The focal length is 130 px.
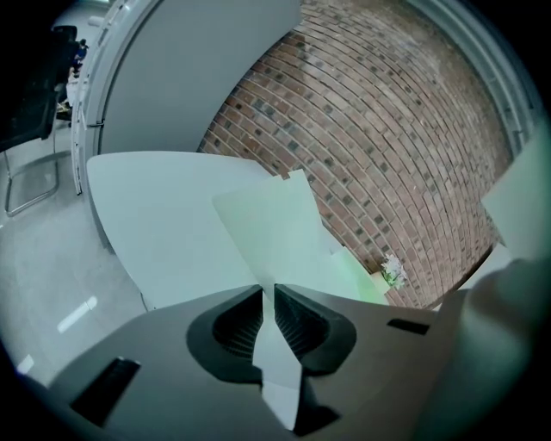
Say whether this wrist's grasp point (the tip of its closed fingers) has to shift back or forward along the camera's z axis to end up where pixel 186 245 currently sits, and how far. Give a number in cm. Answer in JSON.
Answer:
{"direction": "forward", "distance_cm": 1.9}

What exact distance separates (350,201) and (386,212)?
0.206m

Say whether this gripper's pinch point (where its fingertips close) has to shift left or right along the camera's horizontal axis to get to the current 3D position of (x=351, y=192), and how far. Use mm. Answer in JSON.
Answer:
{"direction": "right", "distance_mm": 362}

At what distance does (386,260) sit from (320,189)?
0.511 m

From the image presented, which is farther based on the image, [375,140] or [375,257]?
[375,257]

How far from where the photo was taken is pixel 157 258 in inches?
3.79

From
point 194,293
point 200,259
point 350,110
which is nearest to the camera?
point 194,293

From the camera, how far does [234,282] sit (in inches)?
5.67

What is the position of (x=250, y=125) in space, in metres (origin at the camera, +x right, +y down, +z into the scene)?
(-0.118, -0.483, 0.568)

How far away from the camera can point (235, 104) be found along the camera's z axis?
1.780ft

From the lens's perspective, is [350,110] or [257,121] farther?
[257,121]

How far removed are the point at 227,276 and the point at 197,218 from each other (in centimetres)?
8.8

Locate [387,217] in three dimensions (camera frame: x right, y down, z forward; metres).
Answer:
(0.582, -0.015, 0.537)

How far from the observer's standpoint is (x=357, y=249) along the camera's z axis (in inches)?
25.14

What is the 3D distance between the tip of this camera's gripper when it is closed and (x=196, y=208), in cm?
15.4

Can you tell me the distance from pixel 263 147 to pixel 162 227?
0.607m

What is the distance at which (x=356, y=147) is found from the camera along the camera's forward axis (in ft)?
1.576

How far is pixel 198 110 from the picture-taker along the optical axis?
0.426 metres

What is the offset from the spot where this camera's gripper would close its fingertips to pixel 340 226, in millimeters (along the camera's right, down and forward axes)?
(336, -24, 514)

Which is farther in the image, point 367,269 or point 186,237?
point 367,269

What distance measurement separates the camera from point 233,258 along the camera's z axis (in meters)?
0.165

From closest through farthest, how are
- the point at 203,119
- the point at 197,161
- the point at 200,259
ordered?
the point at 200,259 < the point at 197,161 < the point at 203,119

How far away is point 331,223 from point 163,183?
666 mm

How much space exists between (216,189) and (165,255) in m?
0.164

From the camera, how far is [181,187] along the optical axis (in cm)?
17.7

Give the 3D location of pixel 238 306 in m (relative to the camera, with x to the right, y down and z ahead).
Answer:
(-0.022, 0.053, 0.070)

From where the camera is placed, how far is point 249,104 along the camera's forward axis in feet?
1.734
